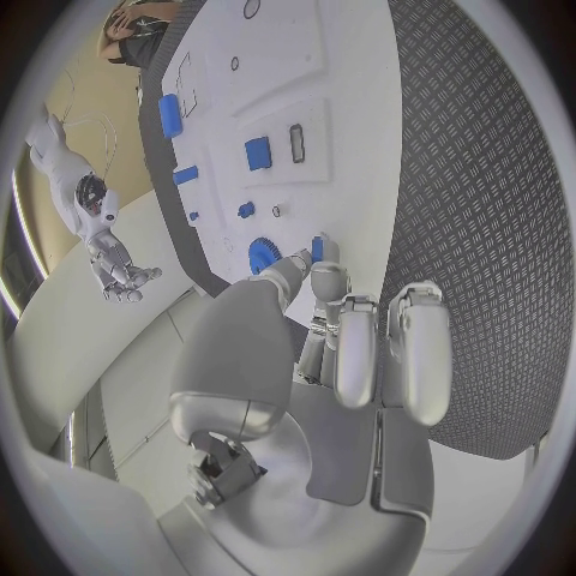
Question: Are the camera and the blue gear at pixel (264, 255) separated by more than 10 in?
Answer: No

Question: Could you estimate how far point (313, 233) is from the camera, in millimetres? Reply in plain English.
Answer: Seen from the camera, point (313, 233) lies at a depth of 152 mm.

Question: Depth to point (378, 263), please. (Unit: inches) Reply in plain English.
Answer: Relative to the camera, point (378, 263) sits at a depth of 4.9 in.

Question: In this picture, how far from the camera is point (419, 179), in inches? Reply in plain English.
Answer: Point (419, 179) appears at a camera distance of 3.2 in.

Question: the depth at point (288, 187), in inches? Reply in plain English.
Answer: Point (288, 187) sits 5.6 in from the camera.

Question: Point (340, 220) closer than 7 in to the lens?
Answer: Yes

